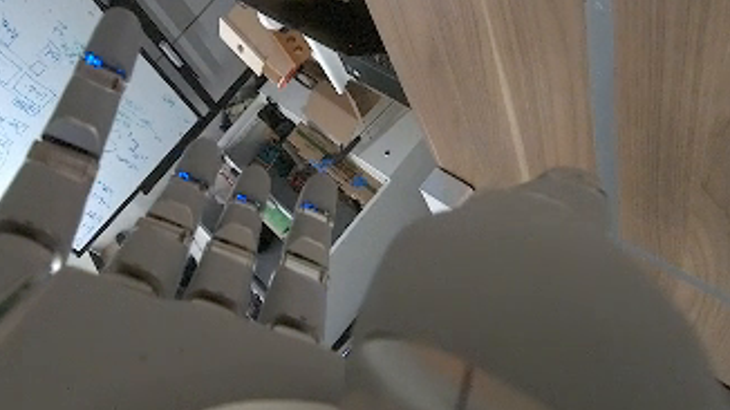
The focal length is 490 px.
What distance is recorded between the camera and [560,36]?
0.405m

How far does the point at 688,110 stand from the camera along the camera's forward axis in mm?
382

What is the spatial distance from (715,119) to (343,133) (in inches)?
65.80

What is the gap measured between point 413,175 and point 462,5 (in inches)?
64.53

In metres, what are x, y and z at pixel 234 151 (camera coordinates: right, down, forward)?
(-0.666, -0.250, 2.403)

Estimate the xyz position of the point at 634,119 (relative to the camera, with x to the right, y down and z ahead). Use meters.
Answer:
(0.209, -0.063, 0.424)

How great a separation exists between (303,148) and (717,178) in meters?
1.893

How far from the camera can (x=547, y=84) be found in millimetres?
462

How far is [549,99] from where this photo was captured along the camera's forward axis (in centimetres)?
47.9

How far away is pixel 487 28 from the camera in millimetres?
456

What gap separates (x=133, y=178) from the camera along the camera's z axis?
2.026 metres

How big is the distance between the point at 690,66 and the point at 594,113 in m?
0.105

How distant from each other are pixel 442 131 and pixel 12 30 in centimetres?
158.1

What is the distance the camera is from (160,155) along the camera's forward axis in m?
2.069

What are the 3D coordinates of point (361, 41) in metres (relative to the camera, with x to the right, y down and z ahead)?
(-0.010, -0.219, 0.716)

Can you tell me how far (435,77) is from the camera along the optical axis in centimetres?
59.2

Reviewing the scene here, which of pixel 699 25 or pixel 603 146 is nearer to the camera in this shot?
pixel 699 25

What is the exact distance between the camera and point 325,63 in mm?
1104

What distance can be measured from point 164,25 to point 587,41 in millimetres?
1864
